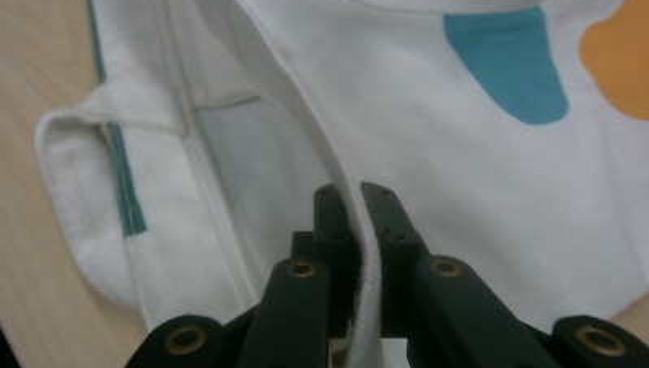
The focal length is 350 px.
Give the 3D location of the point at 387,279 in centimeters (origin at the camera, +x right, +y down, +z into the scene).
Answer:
(1.4, 2.1, 7.8)

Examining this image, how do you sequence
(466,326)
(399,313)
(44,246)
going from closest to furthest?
1. (466,326)
2. (399,313)
3. (44,246)

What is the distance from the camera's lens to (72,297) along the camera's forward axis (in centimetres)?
12.1

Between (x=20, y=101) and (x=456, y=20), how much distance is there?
0.21 meters

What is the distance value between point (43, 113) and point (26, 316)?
8.0cm

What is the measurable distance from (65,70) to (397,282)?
167 mm

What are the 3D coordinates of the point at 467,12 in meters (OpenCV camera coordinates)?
(0.079, -0.094, 0.196)

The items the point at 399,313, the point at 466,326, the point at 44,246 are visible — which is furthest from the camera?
the point at 44,246

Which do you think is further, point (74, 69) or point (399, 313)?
point (74, 69)

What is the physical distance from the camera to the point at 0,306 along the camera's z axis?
0.12 meters

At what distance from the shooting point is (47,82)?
5.96 inches

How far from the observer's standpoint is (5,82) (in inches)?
5.82

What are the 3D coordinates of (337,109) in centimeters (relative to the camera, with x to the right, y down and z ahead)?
(0.6, -3.7, 17.8)

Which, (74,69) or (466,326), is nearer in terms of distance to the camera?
(466,326)

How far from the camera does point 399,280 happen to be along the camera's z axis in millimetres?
77

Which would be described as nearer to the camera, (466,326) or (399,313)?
(466,326)

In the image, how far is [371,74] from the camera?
0.18m

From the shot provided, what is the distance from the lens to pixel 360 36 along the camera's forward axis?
18.6cm

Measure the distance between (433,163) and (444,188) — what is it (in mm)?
13

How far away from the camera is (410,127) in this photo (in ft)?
0.59

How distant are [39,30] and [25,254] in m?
0.10

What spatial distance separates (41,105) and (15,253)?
6.2 centimetres

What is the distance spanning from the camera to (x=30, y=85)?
149 millimetres
